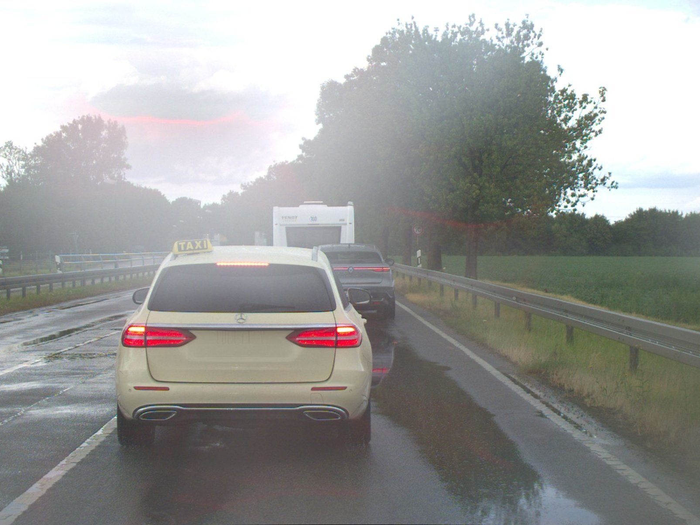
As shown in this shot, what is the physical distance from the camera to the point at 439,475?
972cm

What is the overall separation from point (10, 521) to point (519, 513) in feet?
9.22

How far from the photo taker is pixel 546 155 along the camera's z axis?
68.2 metres

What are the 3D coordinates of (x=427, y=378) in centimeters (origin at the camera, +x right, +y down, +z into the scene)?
(51, 76, 991)

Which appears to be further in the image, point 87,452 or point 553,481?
point 87,452

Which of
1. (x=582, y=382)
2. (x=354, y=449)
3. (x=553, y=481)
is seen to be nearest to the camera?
(x=553, y=481)

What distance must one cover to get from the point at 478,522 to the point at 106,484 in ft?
8.29

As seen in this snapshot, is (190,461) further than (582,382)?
No

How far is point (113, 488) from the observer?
30.6 ft

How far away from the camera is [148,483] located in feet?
31.6

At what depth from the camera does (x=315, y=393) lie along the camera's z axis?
9.87 m

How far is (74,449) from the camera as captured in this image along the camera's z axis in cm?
1101

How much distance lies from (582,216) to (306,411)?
164 ft

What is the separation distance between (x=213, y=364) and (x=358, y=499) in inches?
51.2

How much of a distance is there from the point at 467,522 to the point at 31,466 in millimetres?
3477

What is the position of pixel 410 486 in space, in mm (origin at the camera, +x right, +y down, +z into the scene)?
(372, 1379, 9313)

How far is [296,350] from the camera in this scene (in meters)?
9.95

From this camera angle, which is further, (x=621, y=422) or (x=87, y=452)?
(x=621, y=422)

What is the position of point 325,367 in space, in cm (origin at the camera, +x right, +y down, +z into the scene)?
(-16, 69, 995)

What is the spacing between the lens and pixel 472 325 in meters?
25.6

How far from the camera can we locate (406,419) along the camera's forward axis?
390 inches

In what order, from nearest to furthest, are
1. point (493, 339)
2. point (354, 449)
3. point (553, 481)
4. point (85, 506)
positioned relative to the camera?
point (85, 506), point (553, 481), point (354, 449), point (493, 339)

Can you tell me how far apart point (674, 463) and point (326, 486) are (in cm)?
249
